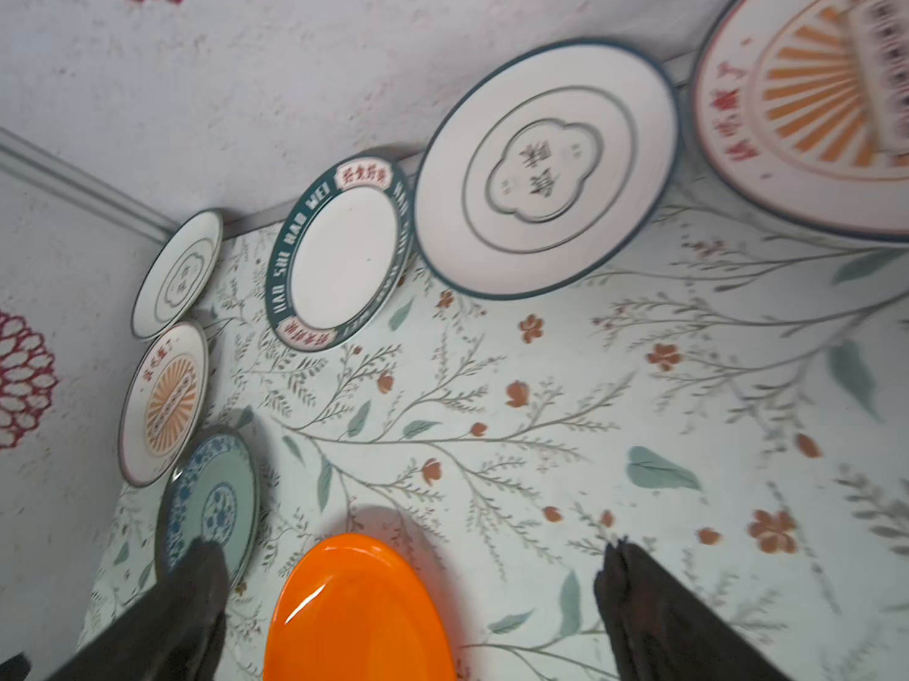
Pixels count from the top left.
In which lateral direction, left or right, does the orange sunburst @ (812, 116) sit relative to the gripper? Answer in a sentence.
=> Relative to my fingers, the orange sunburst @ (812, 116) is on my right.
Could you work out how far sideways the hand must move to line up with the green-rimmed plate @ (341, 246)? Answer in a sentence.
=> To be in line with the green-rimmed plate @ (341, 246), the fingertips should slide 7.1 cm to the left.
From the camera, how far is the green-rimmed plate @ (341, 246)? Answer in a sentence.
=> The z-distance from the camera to the green-rimmed plate @ (341, 246) is 38.8 cm.
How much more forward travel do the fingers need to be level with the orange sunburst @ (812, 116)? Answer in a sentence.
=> In the pointing direction, the distance still to close between the jaws and the orange sunburst @ (812, 116) is 16.4 cm.
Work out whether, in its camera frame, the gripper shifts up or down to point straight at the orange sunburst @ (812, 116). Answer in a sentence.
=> In this camera frame, the fingers aim at the orange sunburst @ (812, 116) once they move up.
